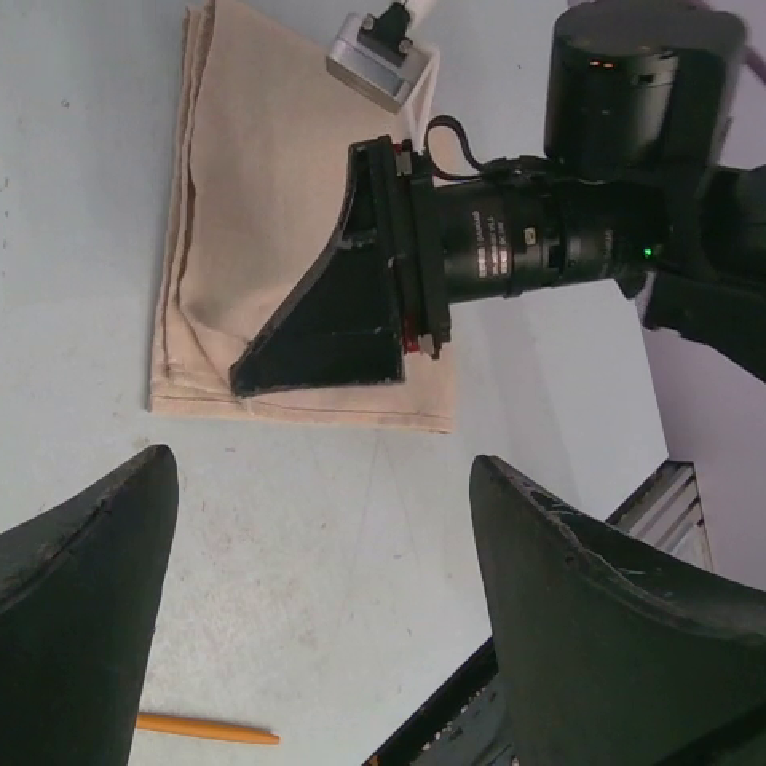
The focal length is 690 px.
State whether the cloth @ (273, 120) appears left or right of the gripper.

Left.

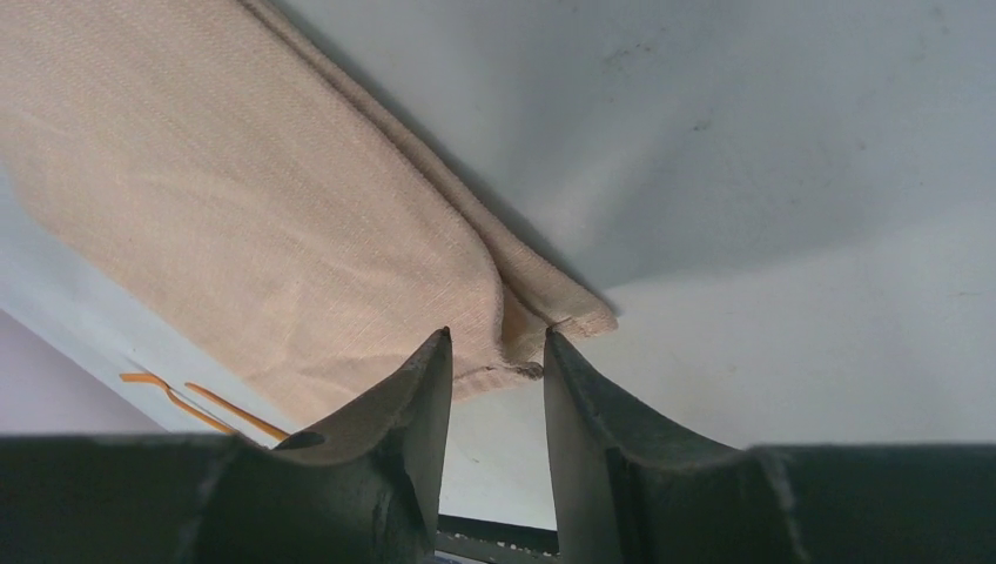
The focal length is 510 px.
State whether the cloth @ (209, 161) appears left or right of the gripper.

Left.

